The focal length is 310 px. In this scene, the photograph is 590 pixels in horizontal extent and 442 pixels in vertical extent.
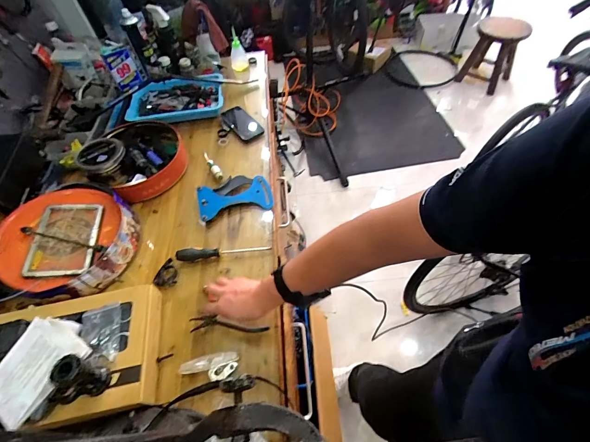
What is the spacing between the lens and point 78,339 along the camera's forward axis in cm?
55.1

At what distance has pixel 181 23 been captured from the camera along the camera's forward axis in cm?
122.3

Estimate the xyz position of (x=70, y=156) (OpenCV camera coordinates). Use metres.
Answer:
(-0.677, -0.195, 0.931)

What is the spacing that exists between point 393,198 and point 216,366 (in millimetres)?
1663

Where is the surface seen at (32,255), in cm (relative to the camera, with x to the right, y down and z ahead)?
(-57.1, 7.6, 67.2)

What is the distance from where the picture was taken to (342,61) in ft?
8.416

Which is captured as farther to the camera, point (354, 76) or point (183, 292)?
point (354, 76)

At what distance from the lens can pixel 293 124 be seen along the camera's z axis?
2249 millimetres

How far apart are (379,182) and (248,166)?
124.6 centimetres

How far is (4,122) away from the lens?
89.0cm

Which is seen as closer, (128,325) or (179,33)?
(128,325)

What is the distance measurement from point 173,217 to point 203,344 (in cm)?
38.5

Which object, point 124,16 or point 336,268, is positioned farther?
point 124,16

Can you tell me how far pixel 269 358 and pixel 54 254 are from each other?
531mm

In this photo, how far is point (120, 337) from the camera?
596mm

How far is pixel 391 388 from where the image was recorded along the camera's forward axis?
0.748m

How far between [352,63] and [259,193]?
87.52 inches

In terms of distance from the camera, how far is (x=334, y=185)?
6.409 feet

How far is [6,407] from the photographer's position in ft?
1.643

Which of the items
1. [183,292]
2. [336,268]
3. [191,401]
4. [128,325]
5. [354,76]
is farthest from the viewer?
[354,76]

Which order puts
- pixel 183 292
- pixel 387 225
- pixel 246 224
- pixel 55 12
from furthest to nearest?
pixel 55 12 > pixel 246 224 > pixel 183 292 > pixel 387 225

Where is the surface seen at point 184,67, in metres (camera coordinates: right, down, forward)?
(-0.409, -0.571, 1.148)

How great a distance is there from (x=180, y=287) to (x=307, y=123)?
6.223ft
